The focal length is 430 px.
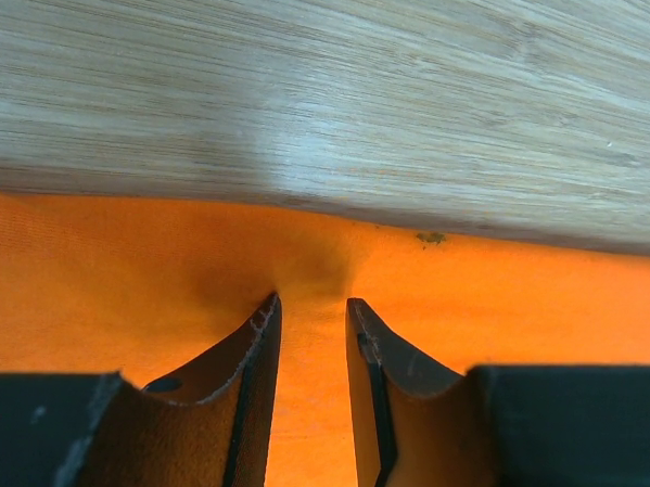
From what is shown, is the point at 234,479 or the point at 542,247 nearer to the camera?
the point at 234,479

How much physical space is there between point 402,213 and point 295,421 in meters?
0.104

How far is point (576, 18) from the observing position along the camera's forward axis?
0.140 m

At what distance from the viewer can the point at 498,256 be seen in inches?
7.15

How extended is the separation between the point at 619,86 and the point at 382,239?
0.359 feet

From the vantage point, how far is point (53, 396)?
0.032 m

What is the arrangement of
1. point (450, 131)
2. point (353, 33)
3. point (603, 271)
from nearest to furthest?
point (353, 33), point (450, 131), point (603, 271)

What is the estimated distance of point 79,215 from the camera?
110mm

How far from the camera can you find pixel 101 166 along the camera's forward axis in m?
0.108

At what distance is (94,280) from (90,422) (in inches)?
3.92

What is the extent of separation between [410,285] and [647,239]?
15.1cm

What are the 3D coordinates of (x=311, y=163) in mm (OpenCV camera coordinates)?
(-4, -24, 130)

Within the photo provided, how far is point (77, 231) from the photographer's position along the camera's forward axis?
0.364ft

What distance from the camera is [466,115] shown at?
0.466ft

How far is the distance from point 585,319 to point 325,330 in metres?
0.156

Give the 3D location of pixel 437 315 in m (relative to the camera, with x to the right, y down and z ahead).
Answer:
(0.049, 0.031, 0.185)

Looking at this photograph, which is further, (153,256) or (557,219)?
(557,219)

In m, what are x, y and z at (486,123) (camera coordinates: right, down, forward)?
(0.056, -0.041, 0.147)

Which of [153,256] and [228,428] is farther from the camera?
[153,256]

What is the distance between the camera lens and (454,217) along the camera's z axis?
16.4 centimetres

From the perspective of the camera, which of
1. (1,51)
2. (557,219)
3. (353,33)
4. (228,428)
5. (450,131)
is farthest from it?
(557,219)

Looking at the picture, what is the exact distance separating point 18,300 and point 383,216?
11.2 cm

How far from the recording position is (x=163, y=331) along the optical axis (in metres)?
0.137
